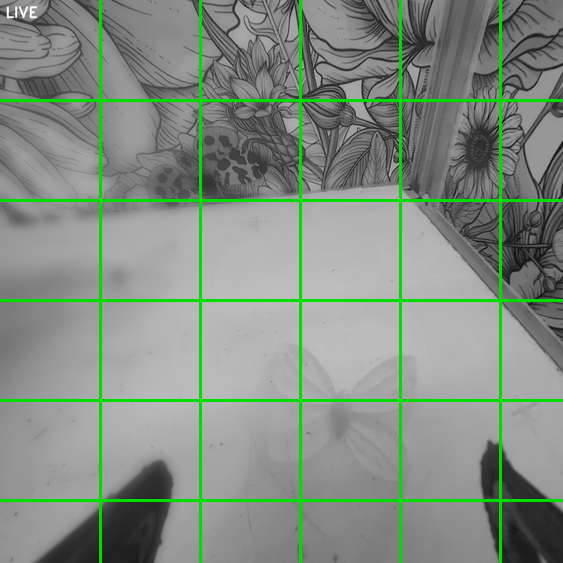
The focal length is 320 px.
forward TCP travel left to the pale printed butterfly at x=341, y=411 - 8.8 cm.
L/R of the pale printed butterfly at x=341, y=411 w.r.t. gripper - Right.
